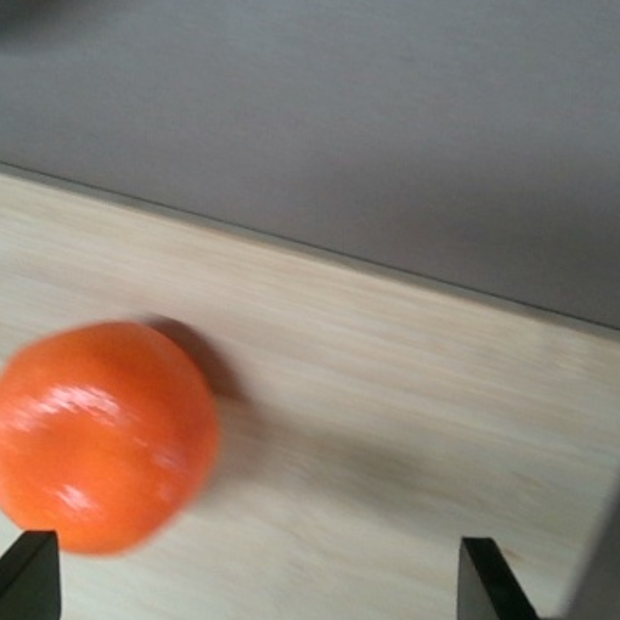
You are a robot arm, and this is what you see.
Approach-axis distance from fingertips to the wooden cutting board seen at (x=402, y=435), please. About 76 millimetres
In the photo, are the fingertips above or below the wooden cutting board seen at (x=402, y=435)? Below
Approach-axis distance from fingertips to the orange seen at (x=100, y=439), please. About 38 millimetres
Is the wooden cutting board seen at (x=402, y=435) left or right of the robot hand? Right
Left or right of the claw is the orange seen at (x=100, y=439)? Left
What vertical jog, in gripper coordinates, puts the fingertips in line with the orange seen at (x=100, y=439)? Up 23 millimetres
